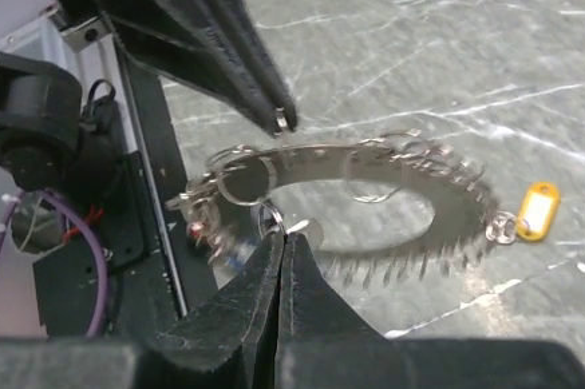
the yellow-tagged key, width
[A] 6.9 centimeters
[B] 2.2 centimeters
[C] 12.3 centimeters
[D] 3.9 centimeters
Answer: [B]
